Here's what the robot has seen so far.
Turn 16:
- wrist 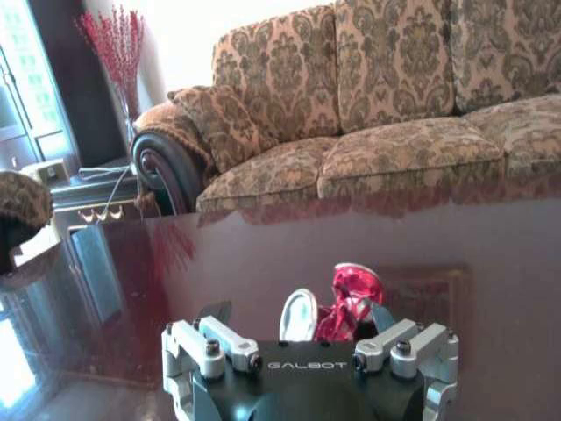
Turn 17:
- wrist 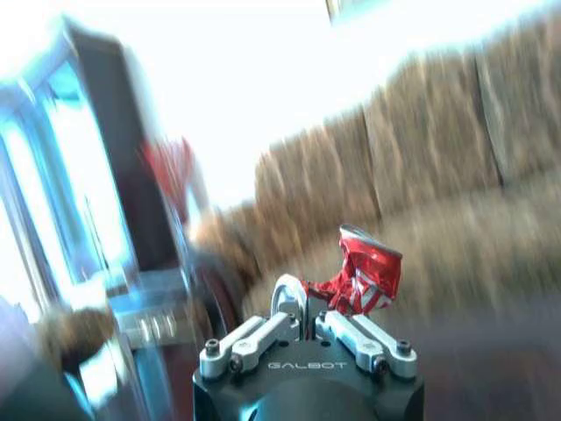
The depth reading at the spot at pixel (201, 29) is 2.176 meters.
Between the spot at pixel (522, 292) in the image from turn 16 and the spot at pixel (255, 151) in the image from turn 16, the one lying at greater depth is the spot at pixel (255, 151) in the image from turn 16.
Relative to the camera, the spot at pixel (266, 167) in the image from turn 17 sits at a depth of 1.793 meters.
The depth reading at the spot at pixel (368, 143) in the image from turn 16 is 1.104 meters.
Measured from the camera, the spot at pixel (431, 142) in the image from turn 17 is 1.374 meters away.
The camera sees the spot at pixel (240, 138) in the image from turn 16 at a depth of 1.355 meters.
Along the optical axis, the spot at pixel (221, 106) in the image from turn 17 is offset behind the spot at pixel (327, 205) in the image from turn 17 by 0.606 meters.
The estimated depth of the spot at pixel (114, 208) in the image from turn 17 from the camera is 2.281 meters.
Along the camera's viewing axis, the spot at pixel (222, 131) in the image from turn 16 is 1.304 meters out.
